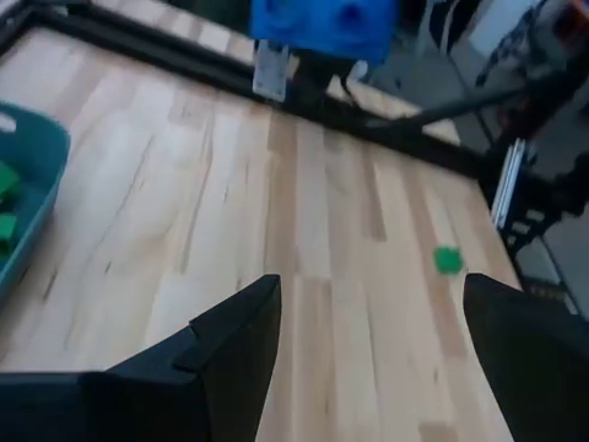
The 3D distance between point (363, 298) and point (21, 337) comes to 314 millimetres.
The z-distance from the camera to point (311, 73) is 623 millimetres.
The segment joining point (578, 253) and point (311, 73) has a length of 2203 millimetres.
